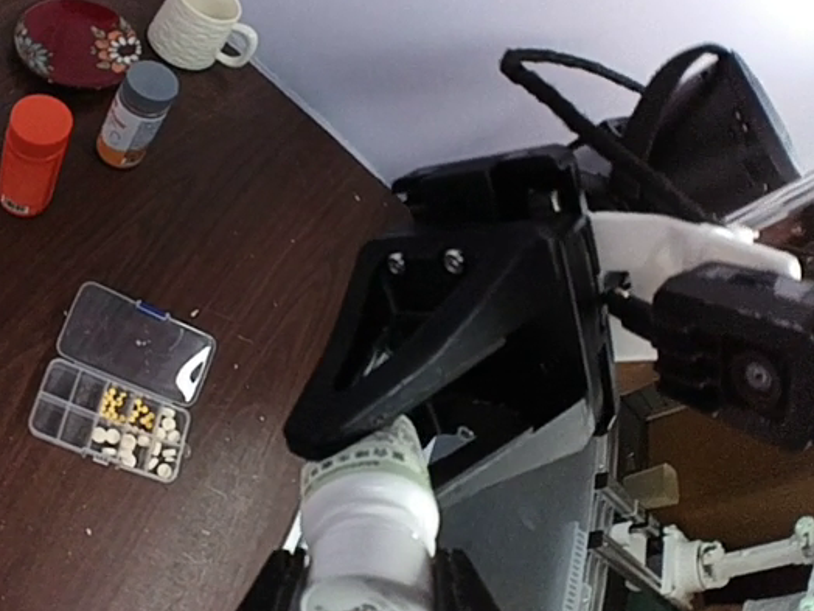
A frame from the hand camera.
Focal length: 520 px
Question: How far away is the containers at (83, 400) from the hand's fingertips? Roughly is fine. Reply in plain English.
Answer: That's about 36 centimetres.

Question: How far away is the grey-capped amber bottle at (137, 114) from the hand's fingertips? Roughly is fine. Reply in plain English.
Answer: That's about 45 centimetres.

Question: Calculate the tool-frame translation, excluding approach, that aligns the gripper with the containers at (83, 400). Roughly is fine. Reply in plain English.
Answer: Move 23 centimetres left and 14 centimetres down.

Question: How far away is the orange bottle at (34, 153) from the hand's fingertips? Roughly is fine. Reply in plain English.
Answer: That's about 38 centimetres.

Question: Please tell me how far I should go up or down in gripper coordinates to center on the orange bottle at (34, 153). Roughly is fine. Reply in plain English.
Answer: It's 5 centimetres up in the gripper's frame.

